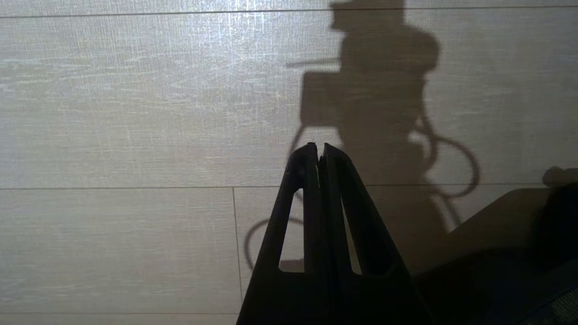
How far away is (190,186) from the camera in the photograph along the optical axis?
46.6cm

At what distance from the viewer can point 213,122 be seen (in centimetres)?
43.7

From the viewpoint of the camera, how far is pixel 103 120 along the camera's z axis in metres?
0.438

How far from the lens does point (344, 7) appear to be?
395 millimetres

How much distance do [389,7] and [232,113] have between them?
7.72 inches

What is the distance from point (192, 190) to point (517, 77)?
38.5 centimetres

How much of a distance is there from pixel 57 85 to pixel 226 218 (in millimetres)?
242

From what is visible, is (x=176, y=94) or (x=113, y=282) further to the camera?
(x=113, y=282)

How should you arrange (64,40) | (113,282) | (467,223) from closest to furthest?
(64,40) → (467,223) → (113,282)

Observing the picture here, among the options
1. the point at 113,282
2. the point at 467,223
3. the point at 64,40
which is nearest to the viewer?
the point at 64,40

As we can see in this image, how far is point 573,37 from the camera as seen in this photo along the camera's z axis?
404 millimetres

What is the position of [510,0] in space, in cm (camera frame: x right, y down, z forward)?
(22.0, -16.1, 39.1)

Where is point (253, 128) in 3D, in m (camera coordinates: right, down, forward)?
(-0.040, -0.039, 0.439)

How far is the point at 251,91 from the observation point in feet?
1.394

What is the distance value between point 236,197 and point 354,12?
245mm

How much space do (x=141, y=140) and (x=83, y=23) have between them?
0.439ft

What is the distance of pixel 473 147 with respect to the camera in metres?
0.447

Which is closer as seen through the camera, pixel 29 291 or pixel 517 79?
pixel 517 79

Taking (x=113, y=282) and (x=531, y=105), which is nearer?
(x=531, y=105)

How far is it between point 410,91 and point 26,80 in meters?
0.420

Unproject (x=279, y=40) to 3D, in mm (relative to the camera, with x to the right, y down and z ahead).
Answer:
(-10, -127, 407)

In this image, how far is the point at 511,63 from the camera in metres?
0.413

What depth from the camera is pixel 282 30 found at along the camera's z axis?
15.87 inches
